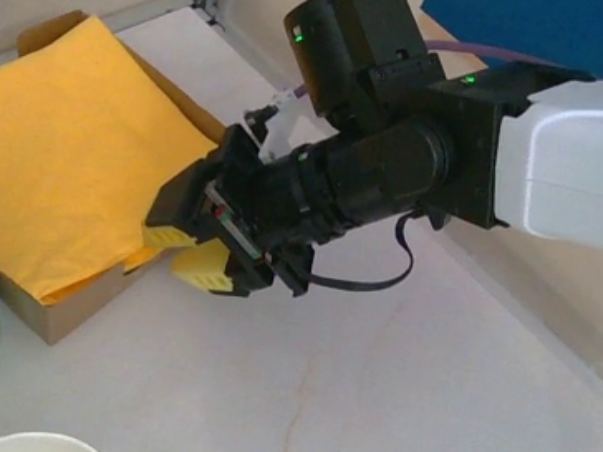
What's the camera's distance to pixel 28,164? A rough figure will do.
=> 49 centimetres
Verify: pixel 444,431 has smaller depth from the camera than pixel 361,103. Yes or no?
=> No
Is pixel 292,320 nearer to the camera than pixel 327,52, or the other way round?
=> Pixel 327,52
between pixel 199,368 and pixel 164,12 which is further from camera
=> Pixel 164,12
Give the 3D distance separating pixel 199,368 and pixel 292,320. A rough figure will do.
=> 9 centimetres
